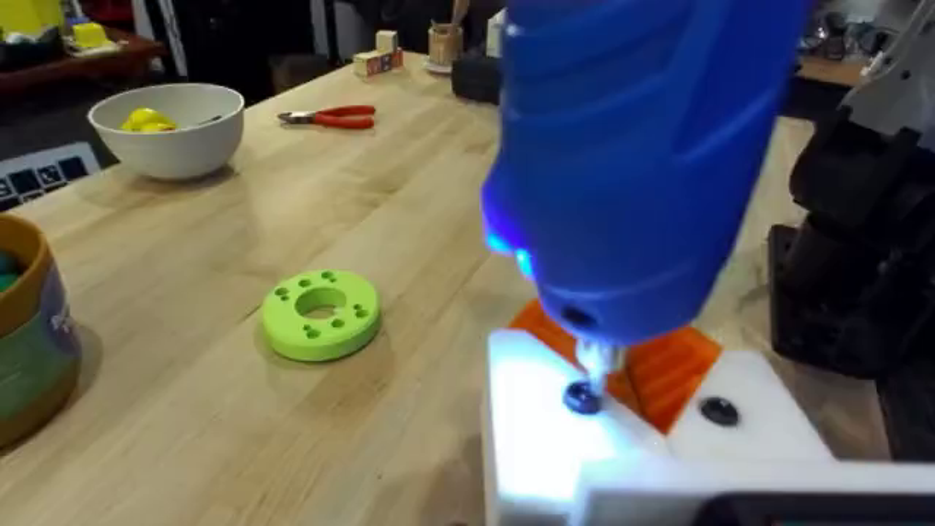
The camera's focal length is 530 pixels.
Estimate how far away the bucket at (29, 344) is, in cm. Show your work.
Actual size ≈ 12.0 cm
Edge pixels: (40, 233), (40, 427)
Size in pixels = 427 - 233 = 194 px
Depth = focal length · actual size / size in pixels = 530 · 12.0 / 194 = 32.8 cm
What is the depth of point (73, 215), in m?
0.529
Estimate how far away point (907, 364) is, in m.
0.397
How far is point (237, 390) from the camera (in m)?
0.360
